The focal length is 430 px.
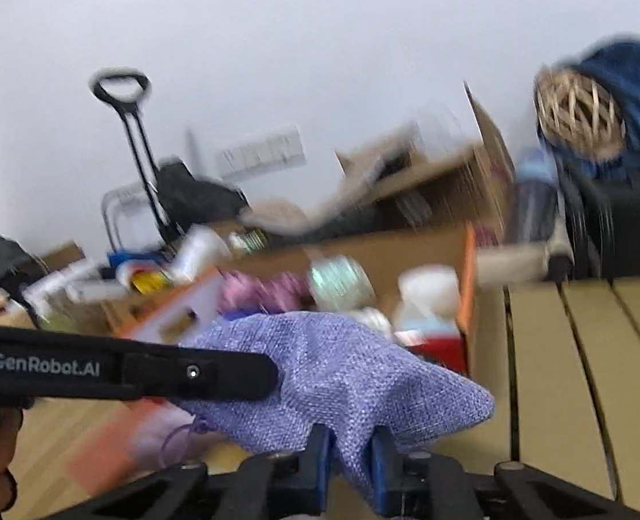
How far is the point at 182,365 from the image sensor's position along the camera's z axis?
15.4 centimetres

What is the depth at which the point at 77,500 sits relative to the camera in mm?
256

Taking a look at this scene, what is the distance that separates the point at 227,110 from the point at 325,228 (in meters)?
0.700

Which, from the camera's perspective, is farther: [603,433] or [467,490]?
[603,433]

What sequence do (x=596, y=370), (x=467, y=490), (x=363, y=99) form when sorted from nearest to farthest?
(x=467, y=490)
(x=596, y=370)
(x=363, y=99)

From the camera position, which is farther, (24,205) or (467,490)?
(24,205)

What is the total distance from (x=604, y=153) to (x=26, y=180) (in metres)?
1.887

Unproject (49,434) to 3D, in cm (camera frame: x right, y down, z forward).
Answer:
(-30.2, 17.4, 36.9)

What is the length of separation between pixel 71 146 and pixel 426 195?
50.73 inches

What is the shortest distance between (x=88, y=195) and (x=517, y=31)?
4.535ft

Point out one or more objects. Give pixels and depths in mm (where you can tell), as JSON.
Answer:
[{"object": "table", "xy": [607, 378], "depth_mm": 240}, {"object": "purple woven pouch", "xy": [344, 373]}]

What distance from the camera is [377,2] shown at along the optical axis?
870 mm

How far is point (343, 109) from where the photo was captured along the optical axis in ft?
3.241

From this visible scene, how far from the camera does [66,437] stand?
35.9 centimetres

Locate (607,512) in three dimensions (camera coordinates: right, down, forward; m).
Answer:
(0.052, 0.043, 0.053)

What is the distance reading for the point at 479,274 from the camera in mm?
468

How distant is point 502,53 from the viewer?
810 millimetres

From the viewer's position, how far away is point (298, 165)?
3.522 ft
